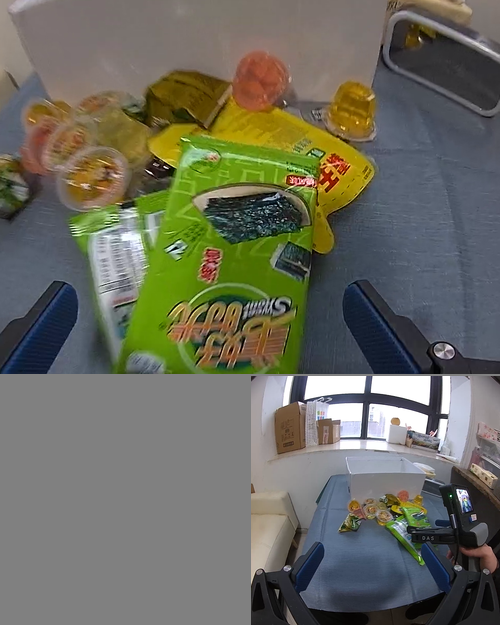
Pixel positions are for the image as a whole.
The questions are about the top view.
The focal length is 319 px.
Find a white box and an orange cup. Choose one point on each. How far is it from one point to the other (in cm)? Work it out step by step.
White box: at (203, 16), depth ≈ 18.9 cm
Orange cup: at (260, 78), depth ≈ 19.9 cm
Difference in the image plane ≈ 5.6 cm
Depth difference = 19.9 - 18.9 = 1.0 cm
Distance = √(difference in the image plane² + depth difference²) = √(5.6² + 1.0²) = 5.7 cm
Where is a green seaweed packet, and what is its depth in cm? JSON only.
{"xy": [229, 285], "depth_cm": 11.6}
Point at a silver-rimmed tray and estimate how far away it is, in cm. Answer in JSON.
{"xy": [447, 62], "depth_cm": 24.0}
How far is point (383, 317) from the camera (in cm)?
8.0
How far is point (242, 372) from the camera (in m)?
0.099
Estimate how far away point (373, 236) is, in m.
0.157
